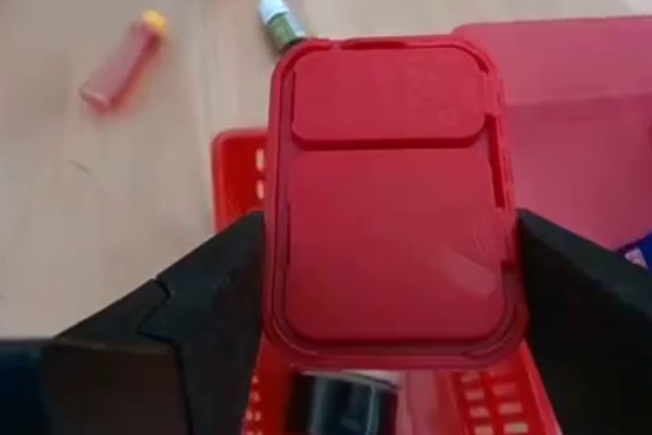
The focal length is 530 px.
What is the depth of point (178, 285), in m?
0.07
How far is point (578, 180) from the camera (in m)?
0.31
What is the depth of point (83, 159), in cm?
27.8
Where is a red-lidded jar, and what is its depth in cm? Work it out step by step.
Pixel: (391, 191)
Edge pixels: (384, 39), (397, 370)
Size in the image = √((397 − 384)² + (370 − 39)²) = 331 px
True size ≈ 6.4 cm
Distance = focal length × true size / size in the image = 530 × 6.4 / 331 = 10.2 cm
